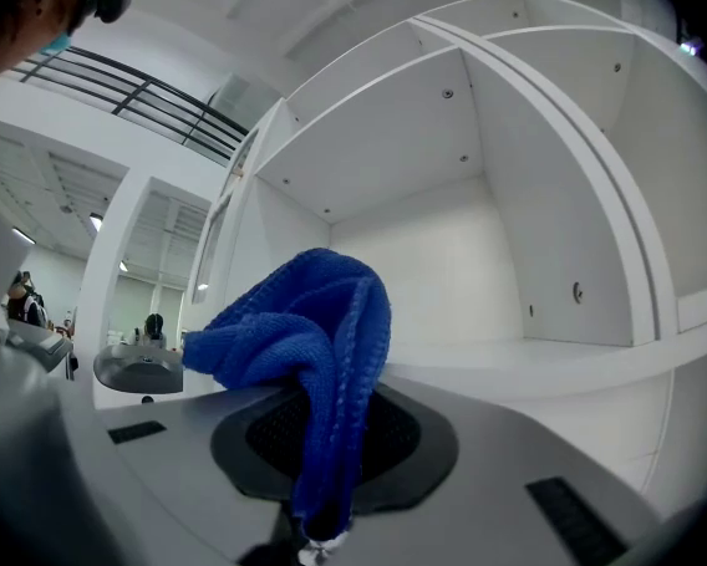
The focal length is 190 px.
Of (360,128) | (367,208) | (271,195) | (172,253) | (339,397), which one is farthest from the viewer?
(172,253)

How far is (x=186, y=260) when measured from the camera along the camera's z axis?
2837 mm

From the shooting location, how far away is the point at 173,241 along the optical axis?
7.047 feet

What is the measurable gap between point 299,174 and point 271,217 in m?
0.100

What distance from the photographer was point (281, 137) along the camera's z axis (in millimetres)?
377

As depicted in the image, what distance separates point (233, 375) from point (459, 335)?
12.18 inches

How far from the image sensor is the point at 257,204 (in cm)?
31.7

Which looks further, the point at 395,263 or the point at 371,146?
the point at 395,263

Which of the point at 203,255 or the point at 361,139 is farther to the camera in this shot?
the point at 203,255

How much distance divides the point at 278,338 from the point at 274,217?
1.092ft

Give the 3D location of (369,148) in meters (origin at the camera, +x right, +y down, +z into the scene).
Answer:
(0.029, -0.225, 0.276)

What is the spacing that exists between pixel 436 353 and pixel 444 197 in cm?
29.3

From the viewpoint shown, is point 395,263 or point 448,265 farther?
point 395,263

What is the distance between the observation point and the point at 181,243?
87.06 inches

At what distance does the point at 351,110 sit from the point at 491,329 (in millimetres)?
380

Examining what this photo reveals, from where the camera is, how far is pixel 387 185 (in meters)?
0.362

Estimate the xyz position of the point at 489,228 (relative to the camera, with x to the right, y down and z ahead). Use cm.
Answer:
(23.3, -9.2, 27.9)

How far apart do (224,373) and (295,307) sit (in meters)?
0.051

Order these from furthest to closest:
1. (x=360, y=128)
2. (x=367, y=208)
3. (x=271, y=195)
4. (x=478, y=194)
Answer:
(x=367, y=208) > (x=271, y=195) > (x=478, y=194) > (x=360, y=128)

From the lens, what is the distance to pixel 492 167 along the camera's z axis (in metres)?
0.225

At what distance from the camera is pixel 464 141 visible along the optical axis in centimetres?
23.9

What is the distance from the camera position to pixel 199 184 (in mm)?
1283

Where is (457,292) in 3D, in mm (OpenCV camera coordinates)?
(174, 17, 295)
